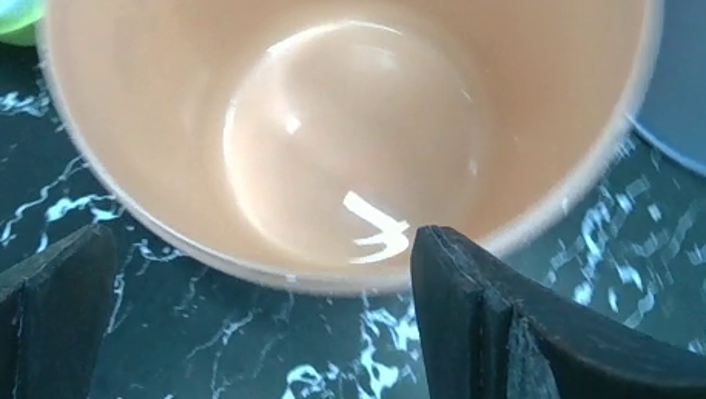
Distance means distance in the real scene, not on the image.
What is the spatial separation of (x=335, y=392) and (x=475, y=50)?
251 mm

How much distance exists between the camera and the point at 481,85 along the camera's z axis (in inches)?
18.88

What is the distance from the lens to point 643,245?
0.475m

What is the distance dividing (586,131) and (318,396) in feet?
0.906

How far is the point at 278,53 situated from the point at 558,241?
0.243 meters

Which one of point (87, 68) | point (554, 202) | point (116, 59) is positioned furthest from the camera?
point (116, 59)

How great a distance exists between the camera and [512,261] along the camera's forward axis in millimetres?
472

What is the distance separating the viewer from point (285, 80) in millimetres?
497

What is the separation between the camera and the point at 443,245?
0.418 ft

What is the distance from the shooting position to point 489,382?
8.7 centimetres

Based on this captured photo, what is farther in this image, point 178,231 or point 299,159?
point 299,159

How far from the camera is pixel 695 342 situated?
1.519 ft

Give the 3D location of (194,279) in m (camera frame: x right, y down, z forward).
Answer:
(-0.113, 0.057, 0.473)

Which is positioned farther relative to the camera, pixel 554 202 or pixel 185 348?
pixel 185 348

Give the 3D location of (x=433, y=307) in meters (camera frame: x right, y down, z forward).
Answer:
(0.013, 0.018, 0.115)

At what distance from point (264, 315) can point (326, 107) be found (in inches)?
6.16

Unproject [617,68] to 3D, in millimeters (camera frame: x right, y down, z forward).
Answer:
(99, -50, 257)

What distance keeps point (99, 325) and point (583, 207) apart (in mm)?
415

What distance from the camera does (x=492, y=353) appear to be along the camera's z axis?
0.086 meters

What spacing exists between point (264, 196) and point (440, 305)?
1.242 feet

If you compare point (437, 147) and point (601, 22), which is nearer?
point (601, 22)

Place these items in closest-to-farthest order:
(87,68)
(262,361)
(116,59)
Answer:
(87,68)
(116,59)
(262,361)

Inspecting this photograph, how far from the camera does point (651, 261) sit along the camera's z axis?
0.473 meters
